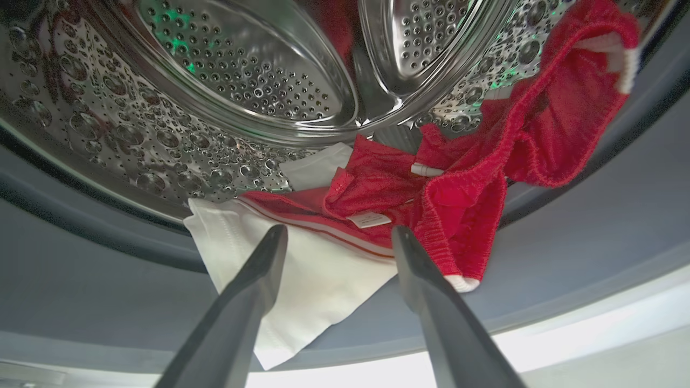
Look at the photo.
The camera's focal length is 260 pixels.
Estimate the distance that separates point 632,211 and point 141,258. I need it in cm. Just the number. 24.8
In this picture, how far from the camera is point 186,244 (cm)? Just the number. 18.0
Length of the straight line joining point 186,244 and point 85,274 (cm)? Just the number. 5.6
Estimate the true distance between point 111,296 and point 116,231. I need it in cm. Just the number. 4.5
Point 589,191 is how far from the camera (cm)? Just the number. 10.9
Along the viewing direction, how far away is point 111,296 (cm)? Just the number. 13.3
